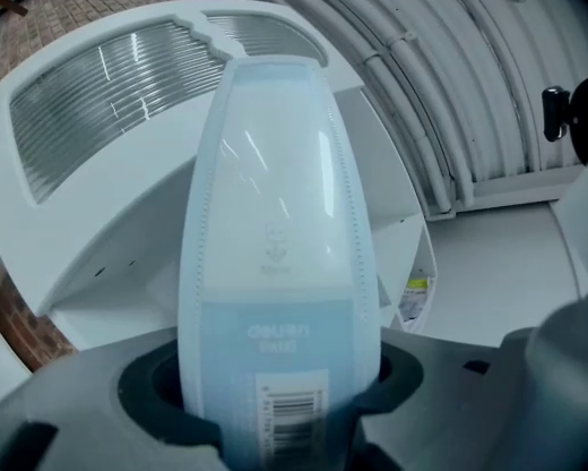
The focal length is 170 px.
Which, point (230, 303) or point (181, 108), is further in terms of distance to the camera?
point (181, 108)

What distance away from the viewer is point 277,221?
7.2 cm

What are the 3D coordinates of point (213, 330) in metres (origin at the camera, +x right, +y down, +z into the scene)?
(-0.032, 0.038, 0.058)

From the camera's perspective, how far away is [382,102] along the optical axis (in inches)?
30.28

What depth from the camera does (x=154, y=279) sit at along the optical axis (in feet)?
0.887

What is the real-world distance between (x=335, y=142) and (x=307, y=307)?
84 millimetres

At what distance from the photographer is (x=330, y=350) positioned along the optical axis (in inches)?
2.44

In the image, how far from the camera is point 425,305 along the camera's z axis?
46.1cm

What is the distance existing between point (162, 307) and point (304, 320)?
0.356 meters

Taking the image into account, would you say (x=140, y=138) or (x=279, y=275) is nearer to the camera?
(x=279, y=275)

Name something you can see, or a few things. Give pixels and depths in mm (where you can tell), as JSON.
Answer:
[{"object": "barcode label", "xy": [290, 418]}, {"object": "pouch", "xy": [280, 221], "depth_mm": 72}]

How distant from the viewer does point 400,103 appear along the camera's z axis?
684 mm

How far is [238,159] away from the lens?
77 mm

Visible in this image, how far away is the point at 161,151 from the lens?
100mm

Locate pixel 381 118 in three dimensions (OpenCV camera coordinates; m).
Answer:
(0.509, -0.658, 0.817)

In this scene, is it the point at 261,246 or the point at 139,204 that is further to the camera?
the point at 139,204

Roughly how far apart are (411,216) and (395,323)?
31.3cm

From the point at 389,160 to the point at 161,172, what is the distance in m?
0.503
